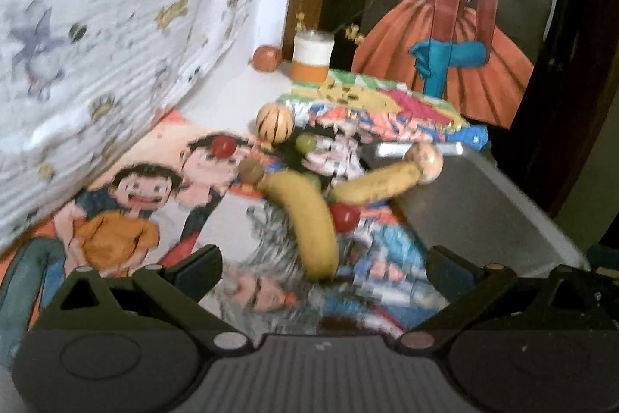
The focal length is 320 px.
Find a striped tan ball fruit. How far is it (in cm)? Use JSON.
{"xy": [274, 119], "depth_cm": 39.5}
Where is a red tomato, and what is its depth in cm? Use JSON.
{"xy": [346, 217], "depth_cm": 28.1}
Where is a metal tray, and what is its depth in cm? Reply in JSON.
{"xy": [472, 211], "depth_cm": 35.8}
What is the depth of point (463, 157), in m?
0.472
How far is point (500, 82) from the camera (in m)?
0.914
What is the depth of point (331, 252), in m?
0.235
